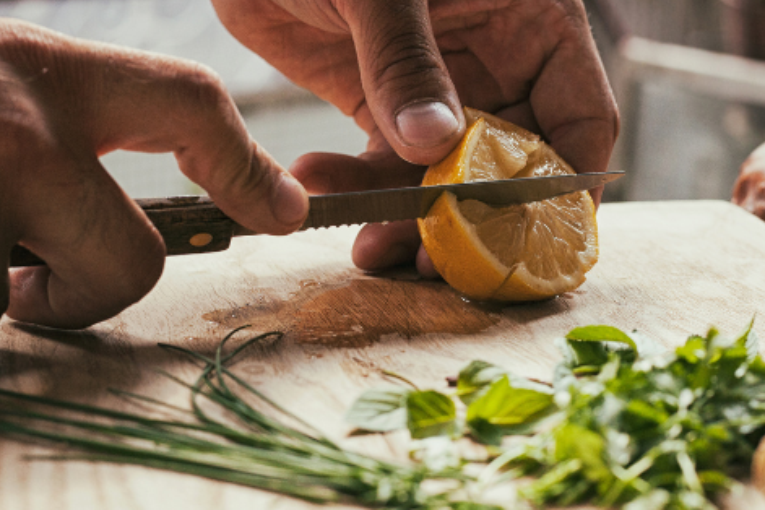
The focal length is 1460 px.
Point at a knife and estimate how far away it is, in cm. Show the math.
Pixel: (337, 211)
Edges: (15, 250), (624, 172)
Span in the image = sqrt((624 - 15)^2 + (250 - 172)^2) = 614 px
Real span: about 19.4 cm
Distance from the camera = focal length * real span / span in the image = 1460 * 19.4 / 614 = 46.1 cm
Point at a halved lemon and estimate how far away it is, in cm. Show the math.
Pixel: (507, 231)
Edges: (463, 109), (551, 296)
Span in the image = sqrt((551 - 463)^2 + (296 - 109)^2) = 207 px
Real span: about 6.7 cm
Distance from the camera = focal length * real span / span in the image = 1460 * 6.7 / 207 = 47.3 cm
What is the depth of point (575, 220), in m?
0.50
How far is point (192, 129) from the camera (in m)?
0.42
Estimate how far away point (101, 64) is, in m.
0.41
